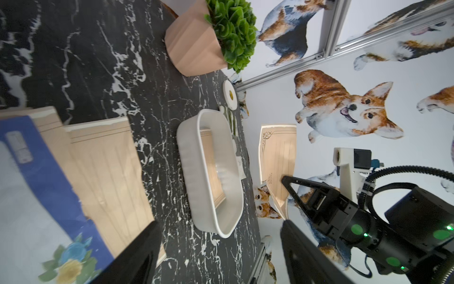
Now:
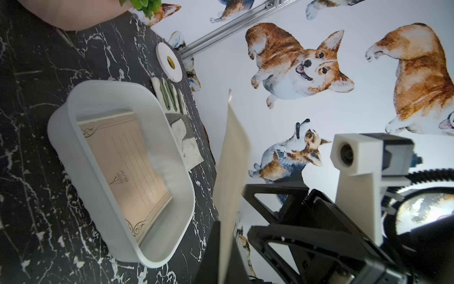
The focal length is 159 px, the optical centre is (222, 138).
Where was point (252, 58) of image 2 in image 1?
[299, 97]
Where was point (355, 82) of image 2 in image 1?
[404, 130]
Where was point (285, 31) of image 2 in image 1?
[332, 78]
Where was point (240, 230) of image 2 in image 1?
[269, 255]
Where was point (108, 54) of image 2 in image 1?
[200, 89]
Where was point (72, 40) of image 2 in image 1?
[187, 82]
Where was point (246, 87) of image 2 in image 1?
[290, 120]
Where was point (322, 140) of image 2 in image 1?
hidden
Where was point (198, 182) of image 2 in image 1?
hidden
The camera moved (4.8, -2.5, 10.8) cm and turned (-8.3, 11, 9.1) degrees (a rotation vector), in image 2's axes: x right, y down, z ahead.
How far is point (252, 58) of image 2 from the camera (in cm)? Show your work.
Match in image 1: (299, 97)
Lens distortion: small, but non-square pixels can throw off triangulation
Depth ≈ 64.5 cm
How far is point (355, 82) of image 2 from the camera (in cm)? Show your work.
Match in image 1: (404, 130)
Lens distortion: small
Without the rotation = (404, 130) rotated by (8.3, -11, -9.1) degrees = (345, 87)
Parallax in x = 345 − 355 = -10 px
Pixels from centre = 345 − 222 = 123 px
Depth = (focal length × move right − pixels from centre × move ahead) ÷ parallax = (159 × 4.8 − 123 × 10.8) ÷ (-10) = (763.2 − 1328.4) ÷ (-10) = -565.2 ÷ (-10) = 56.5 cm
